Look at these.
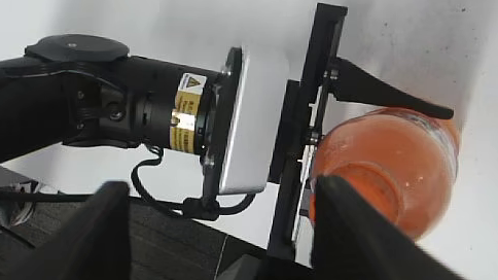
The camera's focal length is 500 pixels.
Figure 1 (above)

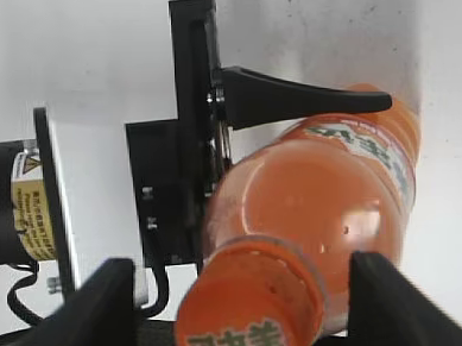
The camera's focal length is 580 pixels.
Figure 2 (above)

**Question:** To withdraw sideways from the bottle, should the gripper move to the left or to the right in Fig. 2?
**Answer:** left

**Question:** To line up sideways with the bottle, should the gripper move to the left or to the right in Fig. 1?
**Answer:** right

